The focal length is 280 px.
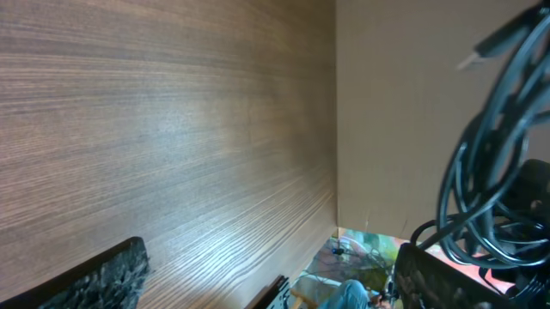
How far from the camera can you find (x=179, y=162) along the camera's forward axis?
40.6 cm

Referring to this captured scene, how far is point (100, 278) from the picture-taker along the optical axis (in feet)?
0.230

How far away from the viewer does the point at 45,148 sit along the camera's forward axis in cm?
26.8

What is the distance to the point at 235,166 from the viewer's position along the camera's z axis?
1.683 feet

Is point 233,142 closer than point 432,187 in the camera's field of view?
Yes

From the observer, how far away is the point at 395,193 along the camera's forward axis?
2.909 ft

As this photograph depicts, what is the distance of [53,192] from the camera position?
277mm

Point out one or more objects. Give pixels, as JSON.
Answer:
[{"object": "cables", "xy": [494, 163]}]

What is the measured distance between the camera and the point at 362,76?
85.3 centimetres

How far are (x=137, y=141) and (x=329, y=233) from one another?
2.497ft

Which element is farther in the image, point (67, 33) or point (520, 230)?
point (67, 33)

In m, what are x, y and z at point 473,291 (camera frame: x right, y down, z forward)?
(0.045, 0.031, 0.062)

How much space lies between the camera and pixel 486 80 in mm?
698

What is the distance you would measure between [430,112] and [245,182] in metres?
0.578

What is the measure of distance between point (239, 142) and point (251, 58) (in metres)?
0.160

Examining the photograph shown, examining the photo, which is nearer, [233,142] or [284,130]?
[233,142]

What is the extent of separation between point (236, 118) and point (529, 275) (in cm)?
43.1

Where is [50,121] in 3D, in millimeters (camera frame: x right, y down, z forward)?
(-221, -33, 270)
